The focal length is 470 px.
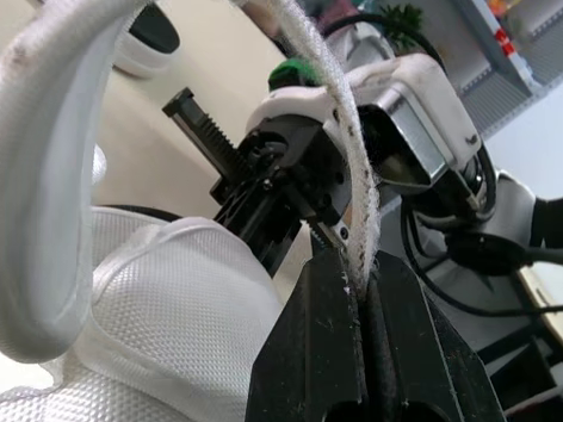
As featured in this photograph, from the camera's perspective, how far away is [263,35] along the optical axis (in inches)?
26.45

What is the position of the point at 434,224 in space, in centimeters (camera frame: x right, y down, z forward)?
(11.3, 1.0, 34.1)

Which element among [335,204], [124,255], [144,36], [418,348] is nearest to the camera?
[418,348]

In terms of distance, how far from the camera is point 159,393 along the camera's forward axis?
0.315ft

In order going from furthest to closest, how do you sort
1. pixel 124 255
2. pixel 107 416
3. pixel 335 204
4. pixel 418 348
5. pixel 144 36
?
pixel 144 36 > pixel 335 204 > pixel 124 255 > pixel 107 416 > pixel 418 348

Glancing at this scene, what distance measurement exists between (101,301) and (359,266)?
60 mm

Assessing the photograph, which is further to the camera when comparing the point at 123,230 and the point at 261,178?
the point at 261,178

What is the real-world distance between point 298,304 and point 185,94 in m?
0.15

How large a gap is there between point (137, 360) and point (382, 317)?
0.06m

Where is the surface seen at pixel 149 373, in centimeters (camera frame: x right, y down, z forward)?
(-2.7, 3.4, 9.8)

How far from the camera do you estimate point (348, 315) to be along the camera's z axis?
0.07 metres

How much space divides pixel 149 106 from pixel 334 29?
132mm

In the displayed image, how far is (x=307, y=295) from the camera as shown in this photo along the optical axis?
0.245 feet

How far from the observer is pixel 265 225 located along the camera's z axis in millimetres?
192

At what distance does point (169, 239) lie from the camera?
144mm

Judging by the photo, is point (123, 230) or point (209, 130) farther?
point (209, 130)

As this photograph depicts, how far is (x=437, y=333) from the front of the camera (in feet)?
0.22

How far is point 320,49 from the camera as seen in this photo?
0.07 metres

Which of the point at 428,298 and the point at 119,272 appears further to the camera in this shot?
the point at 119,272

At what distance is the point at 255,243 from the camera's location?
186mm

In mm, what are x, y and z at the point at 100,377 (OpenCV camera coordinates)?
(-36, 34, 96)

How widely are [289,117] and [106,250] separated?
117 millimetres
